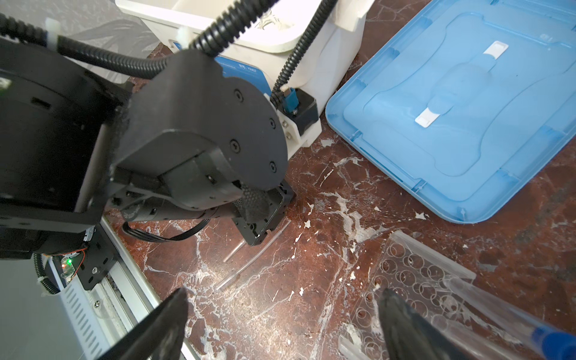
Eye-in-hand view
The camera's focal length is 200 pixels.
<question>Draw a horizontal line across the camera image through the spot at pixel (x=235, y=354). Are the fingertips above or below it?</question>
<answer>Above</answer>
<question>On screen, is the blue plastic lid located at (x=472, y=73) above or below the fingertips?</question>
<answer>Above</answer>
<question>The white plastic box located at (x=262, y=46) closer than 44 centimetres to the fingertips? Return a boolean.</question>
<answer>True</answer>
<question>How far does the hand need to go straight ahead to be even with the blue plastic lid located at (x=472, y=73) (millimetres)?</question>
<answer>259 millimetres</answer>
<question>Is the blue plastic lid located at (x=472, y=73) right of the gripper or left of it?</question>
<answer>Right</answer>
